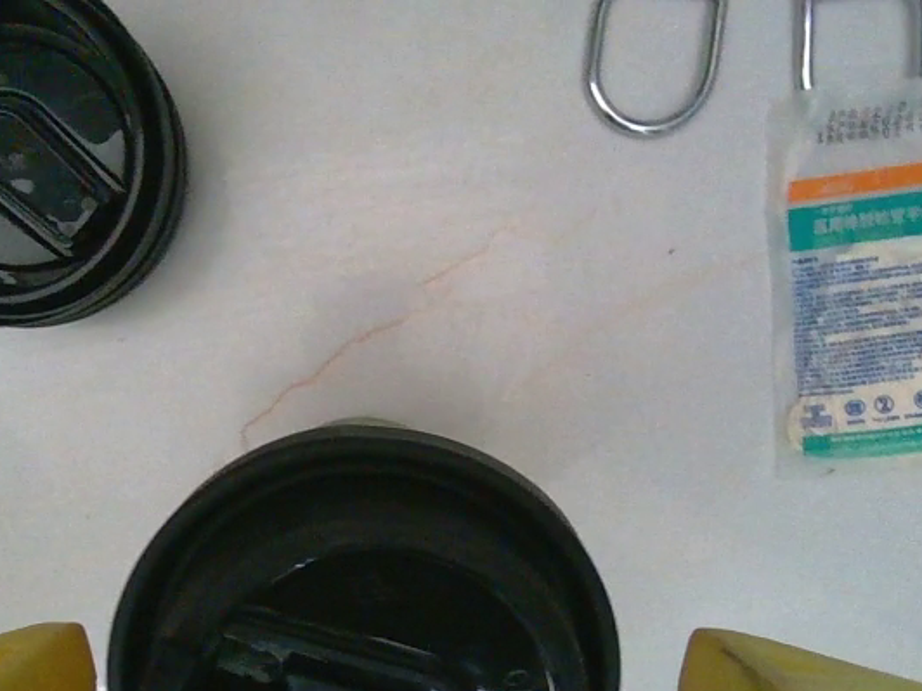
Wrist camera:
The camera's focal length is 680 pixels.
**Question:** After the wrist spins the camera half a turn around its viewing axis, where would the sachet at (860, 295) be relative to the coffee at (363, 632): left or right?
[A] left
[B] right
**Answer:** [A] left

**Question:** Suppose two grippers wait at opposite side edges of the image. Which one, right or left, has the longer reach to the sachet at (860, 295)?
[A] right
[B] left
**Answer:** [B] left

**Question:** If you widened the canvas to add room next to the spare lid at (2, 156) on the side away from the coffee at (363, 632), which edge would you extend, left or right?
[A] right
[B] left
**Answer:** [B] left

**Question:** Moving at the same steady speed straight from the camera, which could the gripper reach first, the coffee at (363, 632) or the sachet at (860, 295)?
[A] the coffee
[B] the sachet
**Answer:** [A] the coffee

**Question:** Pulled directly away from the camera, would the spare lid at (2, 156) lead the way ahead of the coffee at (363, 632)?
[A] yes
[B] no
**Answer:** [A] yes

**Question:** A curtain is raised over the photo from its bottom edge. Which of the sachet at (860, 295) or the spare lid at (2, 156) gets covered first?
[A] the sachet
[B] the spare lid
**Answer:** [A] the sachet

